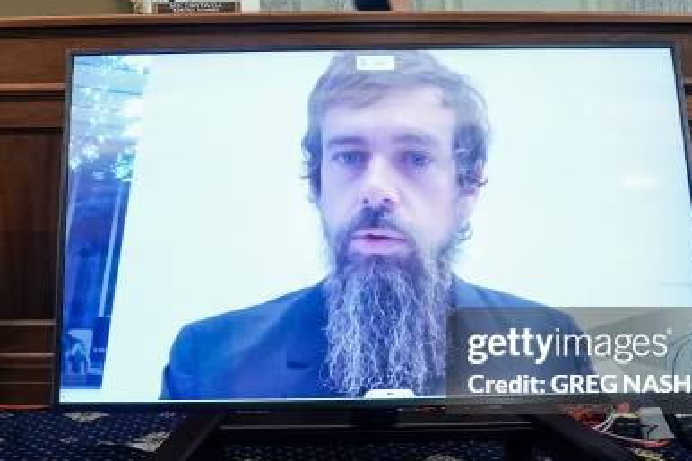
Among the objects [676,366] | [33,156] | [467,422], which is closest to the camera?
[676,366]

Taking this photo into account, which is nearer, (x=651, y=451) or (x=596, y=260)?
(x=596, y=260)

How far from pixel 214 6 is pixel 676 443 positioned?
1.88 metres

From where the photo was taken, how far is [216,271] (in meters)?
1.17

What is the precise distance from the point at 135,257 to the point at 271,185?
218 millimetres

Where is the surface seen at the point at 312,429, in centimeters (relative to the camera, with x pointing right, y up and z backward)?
(-5, -31, -130)

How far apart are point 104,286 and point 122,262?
0.04m

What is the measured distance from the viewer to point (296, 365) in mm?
1141

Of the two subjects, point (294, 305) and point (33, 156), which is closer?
point (294, 305)

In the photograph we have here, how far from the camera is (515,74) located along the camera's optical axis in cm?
121

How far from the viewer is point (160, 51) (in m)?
1.23

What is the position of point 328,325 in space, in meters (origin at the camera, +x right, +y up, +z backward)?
(-0.02, -0.13, -1.14)

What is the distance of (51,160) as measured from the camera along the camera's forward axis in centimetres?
201

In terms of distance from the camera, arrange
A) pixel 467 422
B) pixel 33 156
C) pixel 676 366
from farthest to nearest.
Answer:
pixel 33 156
pixel 467 422
pixel 676 366

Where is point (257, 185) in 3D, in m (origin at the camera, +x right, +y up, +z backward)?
(-0.13, 0.06, -1.19)

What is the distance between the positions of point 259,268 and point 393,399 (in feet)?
0.85

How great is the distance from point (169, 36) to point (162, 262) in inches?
43.7

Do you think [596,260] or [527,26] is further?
[527,26]

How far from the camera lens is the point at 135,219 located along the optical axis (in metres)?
1.19

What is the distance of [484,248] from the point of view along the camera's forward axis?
1.16 meters

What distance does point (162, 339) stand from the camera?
116 cm

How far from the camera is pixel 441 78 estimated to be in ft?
3.87

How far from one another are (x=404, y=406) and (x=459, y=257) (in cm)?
22
